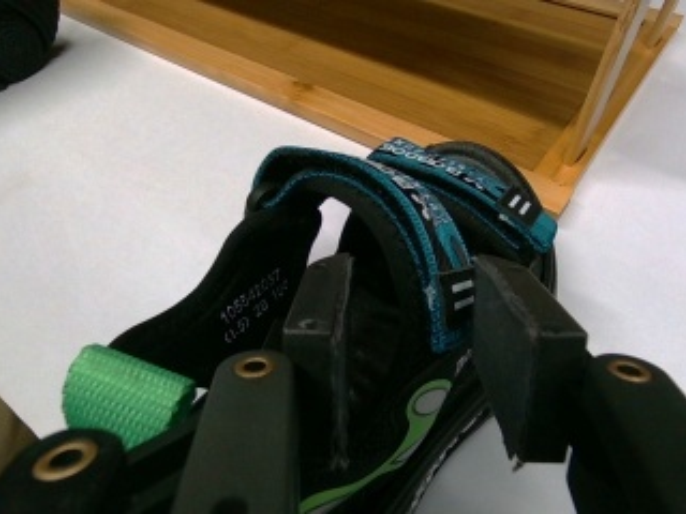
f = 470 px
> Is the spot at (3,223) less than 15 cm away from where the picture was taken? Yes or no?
no
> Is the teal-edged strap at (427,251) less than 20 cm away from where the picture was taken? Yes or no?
yes
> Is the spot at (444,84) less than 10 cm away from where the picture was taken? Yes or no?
no
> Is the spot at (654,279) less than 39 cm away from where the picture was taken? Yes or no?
yes
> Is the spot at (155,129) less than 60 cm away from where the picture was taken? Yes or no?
yes
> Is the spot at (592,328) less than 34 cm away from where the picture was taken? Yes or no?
yes
